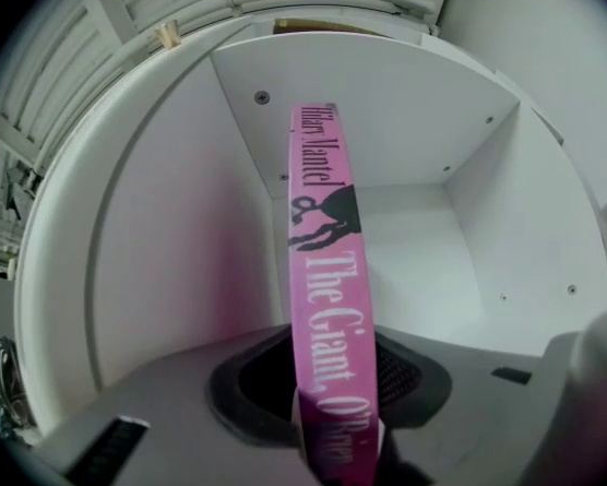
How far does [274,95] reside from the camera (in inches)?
5.12

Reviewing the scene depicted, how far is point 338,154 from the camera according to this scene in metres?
0.09

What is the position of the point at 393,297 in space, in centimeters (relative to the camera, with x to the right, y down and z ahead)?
(14.7, 9.1, 24.0)

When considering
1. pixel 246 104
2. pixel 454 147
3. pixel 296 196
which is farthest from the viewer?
pixel 454 147

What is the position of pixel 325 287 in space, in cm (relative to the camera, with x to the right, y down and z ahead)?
(0.9, 1.9, 6.9)

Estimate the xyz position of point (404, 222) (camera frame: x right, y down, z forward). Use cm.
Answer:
(18.6, -4.0, 27.2)

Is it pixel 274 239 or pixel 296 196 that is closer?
pixel 296 196

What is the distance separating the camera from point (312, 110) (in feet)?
0.32

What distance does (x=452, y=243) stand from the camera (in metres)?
0.25

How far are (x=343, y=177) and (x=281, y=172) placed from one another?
0.18 metres

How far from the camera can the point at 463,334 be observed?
20.3cm

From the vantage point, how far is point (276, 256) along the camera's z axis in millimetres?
272

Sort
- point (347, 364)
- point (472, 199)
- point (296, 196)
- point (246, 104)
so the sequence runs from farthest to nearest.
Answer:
point (472, 199), point (246, 104), point (296, 196), point (347, 364)

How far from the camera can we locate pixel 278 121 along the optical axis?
0.16 metres

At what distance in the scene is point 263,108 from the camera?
14.2 cm

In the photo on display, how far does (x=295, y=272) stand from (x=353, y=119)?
0.624 ft

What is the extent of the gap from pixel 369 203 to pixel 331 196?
237 millimetres

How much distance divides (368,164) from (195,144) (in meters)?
0.24

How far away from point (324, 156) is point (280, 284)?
0.21 m

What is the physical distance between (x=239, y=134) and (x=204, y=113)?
7.2 centimetres

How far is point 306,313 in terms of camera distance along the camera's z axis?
66 millimetres

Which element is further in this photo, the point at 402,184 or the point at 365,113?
the point at 402,184
